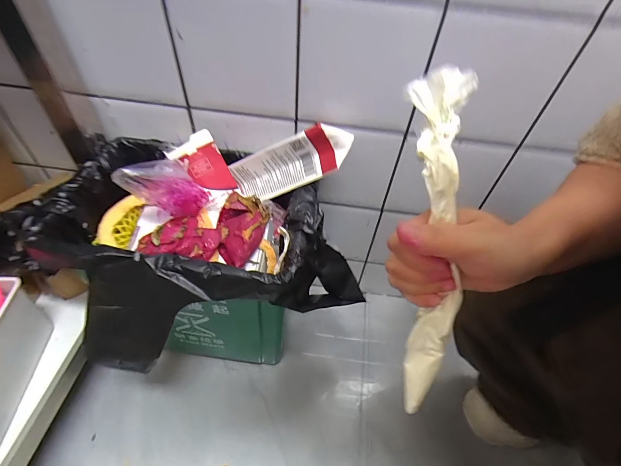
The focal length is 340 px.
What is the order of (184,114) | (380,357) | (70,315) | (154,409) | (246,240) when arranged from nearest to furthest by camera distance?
(246,240), (184,114), (70,315), (154,409), (380,357)

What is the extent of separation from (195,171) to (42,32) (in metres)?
0.216

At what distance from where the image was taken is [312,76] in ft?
1.329

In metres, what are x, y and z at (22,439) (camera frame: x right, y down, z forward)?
(-0.372, 0.267, 0.436)

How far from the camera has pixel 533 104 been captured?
408 millimetres

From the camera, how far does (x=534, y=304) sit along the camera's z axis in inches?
11.74

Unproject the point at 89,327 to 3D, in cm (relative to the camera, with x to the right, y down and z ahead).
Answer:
(-25.3, 10.9, 38.8)

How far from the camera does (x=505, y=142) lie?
452mm

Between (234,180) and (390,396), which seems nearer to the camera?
(234,180)

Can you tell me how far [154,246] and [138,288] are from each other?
0.178 ft

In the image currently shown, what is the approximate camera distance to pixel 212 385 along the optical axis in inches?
24.28

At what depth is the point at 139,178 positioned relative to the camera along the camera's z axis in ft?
1.336

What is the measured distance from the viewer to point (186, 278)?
37.0 cm

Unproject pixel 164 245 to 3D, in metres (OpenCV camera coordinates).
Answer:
(-0.177, 0.015, 0.410)

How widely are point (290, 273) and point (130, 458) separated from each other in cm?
44.2

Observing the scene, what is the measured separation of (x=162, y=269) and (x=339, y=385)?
42.4cm

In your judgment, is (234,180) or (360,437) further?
(360,437)

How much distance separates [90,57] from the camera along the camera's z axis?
0.437 metres

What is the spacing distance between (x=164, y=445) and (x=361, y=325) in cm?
41.1

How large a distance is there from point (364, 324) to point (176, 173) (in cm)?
48.3

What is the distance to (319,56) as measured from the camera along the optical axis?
382mm

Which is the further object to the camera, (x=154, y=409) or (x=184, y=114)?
(x=154, y=409)

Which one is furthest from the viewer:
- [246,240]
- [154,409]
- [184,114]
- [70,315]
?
[154,409]
